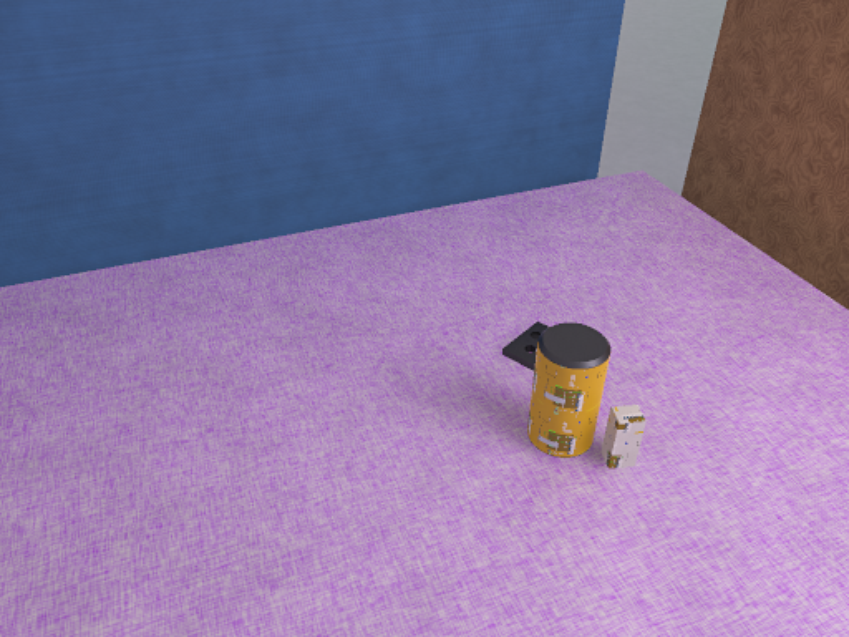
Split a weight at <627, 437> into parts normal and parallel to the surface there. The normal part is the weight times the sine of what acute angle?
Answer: 0 degrees
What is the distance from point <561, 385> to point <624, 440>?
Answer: 86 mm
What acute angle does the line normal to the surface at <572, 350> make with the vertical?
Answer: 0 degrees
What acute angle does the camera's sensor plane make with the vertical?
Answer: 37 degrees
